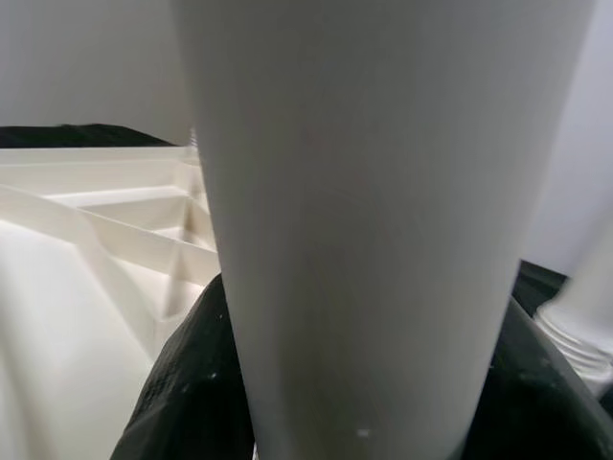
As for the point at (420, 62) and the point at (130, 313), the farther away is the point at (130, 313).
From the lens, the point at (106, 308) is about 228 mm away.
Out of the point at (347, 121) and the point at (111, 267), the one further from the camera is the point at (111, 267).
